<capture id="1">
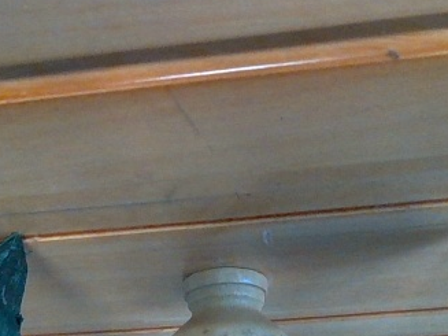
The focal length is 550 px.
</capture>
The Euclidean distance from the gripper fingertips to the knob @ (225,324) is 1.7 cm.
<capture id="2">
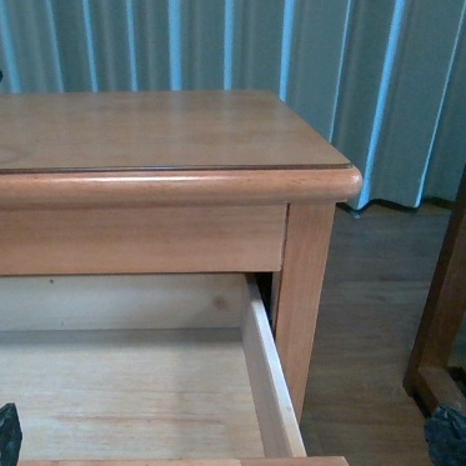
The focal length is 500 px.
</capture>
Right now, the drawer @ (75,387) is 38.1 cm from the gripper tips.
